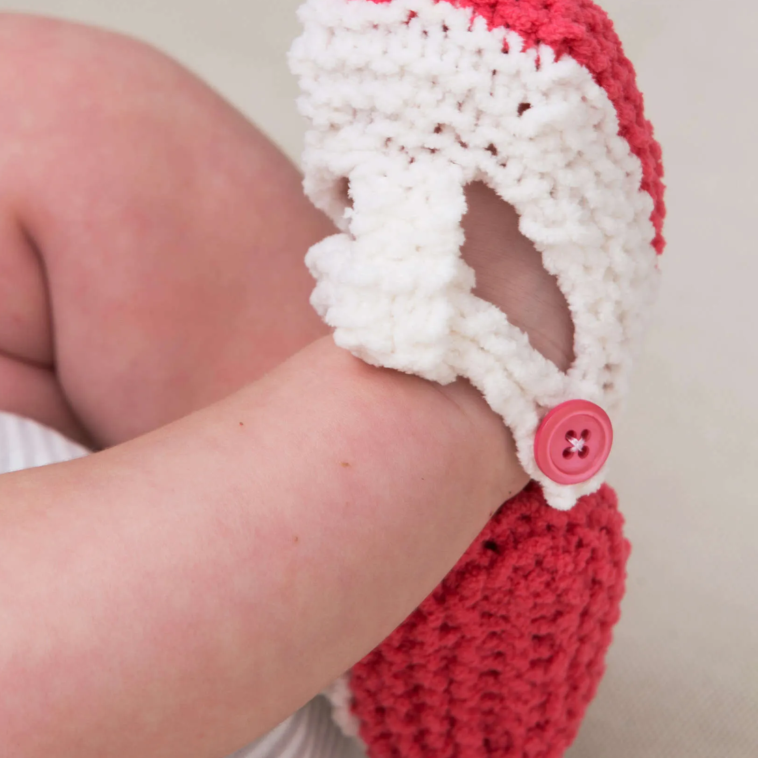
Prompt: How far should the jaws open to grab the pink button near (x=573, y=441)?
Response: My estimate is 12 mm.

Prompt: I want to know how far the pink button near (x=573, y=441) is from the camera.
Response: Roughly 236 mm.

